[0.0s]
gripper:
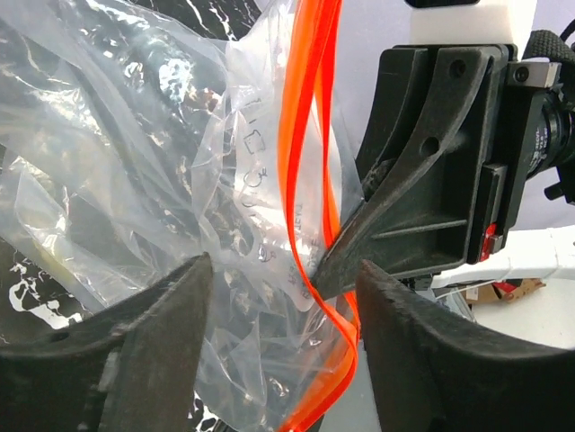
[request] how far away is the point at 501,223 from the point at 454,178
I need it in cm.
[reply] roughly 3.4 centimeters
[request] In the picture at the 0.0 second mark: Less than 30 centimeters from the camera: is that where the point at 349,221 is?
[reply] yes
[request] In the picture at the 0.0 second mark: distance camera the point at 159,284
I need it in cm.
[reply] roughly 11.4 centimeters
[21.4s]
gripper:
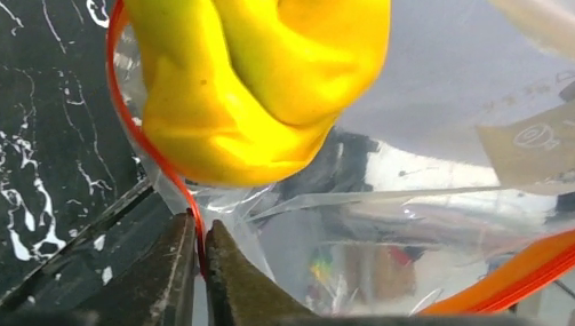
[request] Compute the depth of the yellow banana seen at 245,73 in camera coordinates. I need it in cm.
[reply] roughly 11.3 centimeters
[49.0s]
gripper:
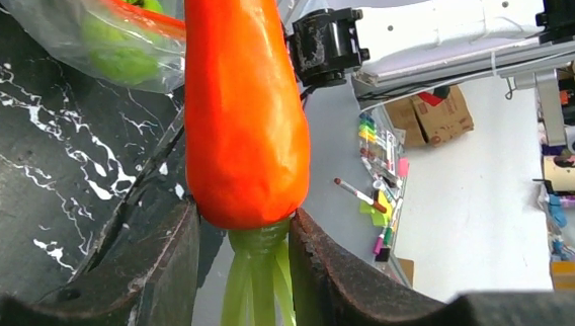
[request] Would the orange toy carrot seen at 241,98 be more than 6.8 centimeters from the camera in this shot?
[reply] yes
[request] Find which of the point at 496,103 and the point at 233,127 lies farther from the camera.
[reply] the point at 496,103
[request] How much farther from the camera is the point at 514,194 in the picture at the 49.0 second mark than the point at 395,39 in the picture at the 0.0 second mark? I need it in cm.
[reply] 203.1 centimeters
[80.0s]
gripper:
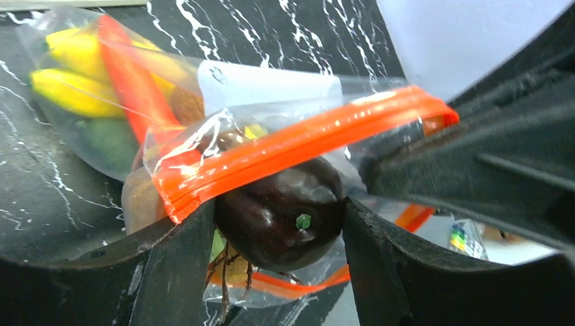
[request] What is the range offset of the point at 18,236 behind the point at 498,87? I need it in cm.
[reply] roughly 11.0 centimeters
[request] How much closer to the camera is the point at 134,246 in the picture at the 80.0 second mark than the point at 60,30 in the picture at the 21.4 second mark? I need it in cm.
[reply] 24.6 centimeters
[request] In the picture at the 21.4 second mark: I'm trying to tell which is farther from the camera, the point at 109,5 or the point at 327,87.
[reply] the point at 109,5
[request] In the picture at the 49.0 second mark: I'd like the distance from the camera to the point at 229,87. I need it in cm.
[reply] roughly 12.8 centimeters
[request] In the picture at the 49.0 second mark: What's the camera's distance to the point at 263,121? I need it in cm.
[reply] roughly 12.8 centimeters
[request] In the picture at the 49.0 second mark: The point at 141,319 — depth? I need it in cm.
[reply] roughly 6.0 centimeters
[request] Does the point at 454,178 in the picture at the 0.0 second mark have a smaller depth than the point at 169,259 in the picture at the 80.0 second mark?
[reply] no
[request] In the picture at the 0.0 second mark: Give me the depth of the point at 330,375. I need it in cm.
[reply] roughly 19.7 centimeters
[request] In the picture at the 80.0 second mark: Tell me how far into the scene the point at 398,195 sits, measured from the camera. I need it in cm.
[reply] roughly 10.1 centimeters
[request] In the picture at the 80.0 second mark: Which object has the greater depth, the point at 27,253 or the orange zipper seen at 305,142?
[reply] the point at 27,253
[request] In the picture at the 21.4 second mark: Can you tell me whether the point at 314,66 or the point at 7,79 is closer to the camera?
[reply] the point at 314,66
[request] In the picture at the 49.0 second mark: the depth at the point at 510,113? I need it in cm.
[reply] roughly 304.9 centimeters
